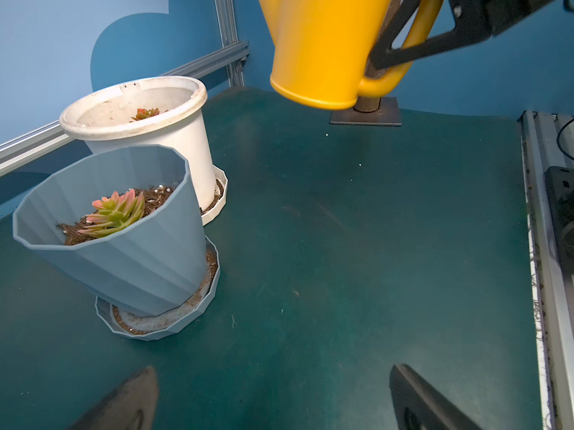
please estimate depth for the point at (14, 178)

~0.375 meters

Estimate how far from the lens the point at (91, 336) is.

~0.231 meters

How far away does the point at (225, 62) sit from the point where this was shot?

~0.659 meters

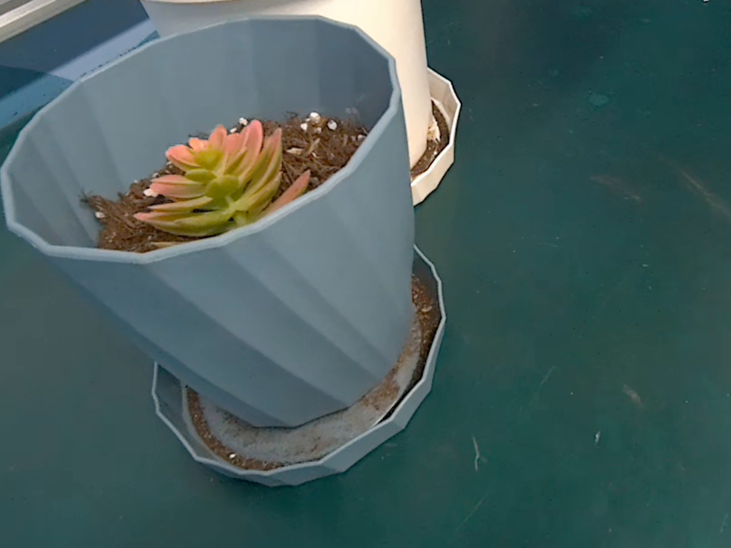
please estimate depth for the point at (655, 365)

~0.259 meters

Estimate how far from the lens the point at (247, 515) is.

~0.270 meters

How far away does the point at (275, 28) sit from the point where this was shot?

~0.266 meters

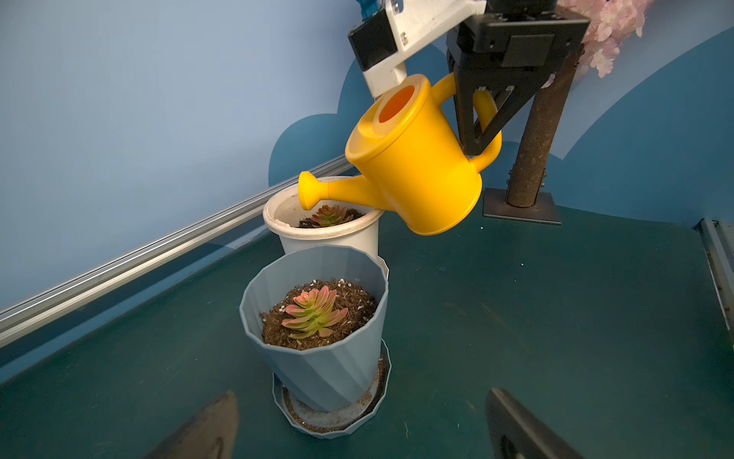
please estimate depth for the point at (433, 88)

~0.214 meters

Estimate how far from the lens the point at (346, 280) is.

~0.302 meters

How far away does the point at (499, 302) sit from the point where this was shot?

~0.374 meters

